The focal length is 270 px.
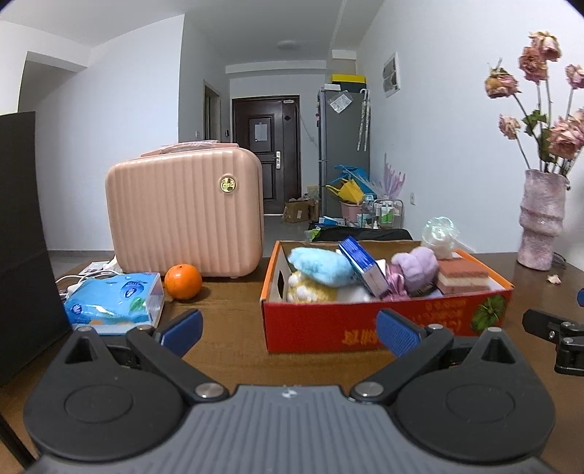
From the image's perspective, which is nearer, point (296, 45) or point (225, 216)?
point (225, 216)

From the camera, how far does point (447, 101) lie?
3.793 feet

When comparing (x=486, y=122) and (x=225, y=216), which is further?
(x=486, y=122)

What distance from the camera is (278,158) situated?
4.591 meters

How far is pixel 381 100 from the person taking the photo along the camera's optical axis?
89.14 inches

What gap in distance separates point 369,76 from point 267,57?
6.454 ft

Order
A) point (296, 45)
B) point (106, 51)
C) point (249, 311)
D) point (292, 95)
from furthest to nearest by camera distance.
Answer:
point (292, 95) → point (296, 45) → point (106, 51) → point (249, 311)

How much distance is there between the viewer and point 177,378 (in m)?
0.063

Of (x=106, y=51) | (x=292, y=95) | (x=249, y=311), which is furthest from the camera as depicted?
(x=292, y=95)

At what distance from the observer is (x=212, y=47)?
9.881 feet

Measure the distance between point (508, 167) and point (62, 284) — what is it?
57.52 inches

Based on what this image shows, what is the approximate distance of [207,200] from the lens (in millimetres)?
441

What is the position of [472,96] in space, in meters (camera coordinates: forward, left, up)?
(0.921, -0.848, 0.688)

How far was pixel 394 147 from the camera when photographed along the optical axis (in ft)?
6.860

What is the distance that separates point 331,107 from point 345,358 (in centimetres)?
295.5

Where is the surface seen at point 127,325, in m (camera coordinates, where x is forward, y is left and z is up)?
(0.300, 0.213, -0.107)

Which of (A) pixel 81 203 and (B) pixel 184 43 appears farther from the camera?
(A) pixel 81 203

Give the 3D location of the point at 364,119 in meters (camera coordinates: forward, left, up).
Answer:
(2.744, -0.822, 1.384)

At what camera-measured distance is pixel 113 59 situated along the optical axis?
6.781ft

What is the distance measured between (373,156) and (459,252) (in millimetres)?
2563

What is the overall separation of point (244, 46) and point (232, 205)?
3.879 metres

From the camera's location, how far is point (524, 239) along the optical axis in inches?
19.77

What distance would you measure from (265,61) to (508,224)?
4349 mm
